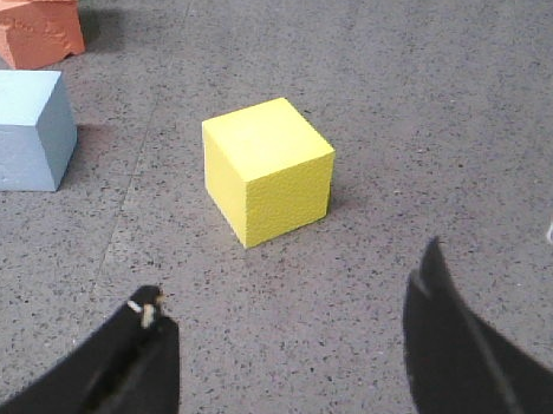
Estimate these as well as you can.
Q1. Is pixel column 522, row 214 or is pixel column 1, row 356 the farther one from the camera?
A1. pixel column 522, row 214

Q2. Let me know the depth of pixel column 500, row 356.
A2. 0.084 metres

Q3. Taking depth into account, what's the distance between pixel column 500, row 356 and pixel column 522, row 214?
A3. 0.342 metres

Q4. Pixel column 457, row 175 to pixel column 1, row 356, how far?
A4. 0.313 metres

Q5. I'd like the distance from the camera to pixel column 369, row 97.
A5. 0.484 metres

